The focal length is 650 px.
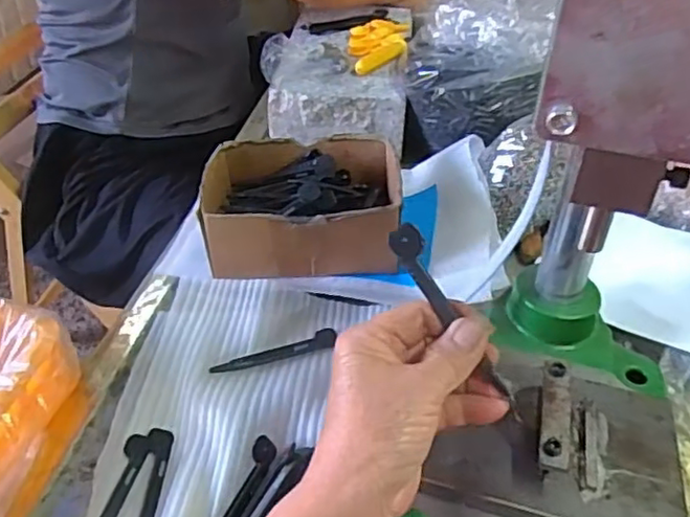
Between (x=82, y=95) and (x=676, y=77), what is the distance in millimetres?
722

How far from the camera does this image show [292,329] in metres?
0.51

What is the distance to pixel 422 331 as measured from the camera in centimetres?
33.9

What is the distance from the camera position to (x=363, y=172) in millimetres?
608

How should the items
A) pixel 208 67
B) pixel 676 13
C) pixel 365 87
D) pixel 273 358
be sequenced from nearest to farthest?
pixel 676 13
pixel 273 358
pixel 365 87
pixel 208 67

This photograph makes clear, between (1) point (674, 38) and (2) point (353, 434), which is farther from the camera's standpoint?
(2) point (353, 434)

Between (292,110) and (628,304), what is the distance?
13.92 inches

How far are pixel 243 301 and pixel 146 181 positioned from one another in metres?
0.32

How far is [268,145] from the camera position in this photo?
59.0 cm

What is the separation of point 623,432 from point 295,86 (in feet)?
1.40

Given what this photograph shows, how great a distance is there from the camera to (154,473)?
16.30 inches

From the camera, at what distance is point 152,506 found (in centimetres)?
39.8

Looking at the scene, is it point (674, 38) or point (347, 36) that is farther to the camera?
point (347, 36)

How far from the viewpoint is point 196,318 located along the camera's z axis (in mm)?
509

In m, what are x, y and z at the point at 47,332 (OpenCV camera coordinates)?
(-0.208, 0.051, 0.451)

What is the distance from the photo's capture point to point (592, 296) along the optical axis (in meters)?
0.47

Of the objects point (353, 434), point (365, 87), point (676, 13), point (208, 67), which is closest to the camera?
point (676, 13)

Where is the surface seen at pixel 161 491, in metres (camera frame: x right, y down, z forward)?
(-0.113, 0.141, 0.406)

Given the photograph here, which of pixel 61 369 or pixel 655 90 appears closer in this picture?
pixel 655 90

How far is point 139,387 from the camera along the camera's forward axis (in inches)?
18.23

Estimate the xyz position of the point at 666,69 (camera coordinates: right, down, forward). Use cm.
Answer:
(11.1, -6.6, 23.0)

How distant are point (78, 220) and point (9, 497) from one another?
0.43 meters

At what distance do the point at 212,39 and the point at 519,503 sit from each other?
65.8 cm
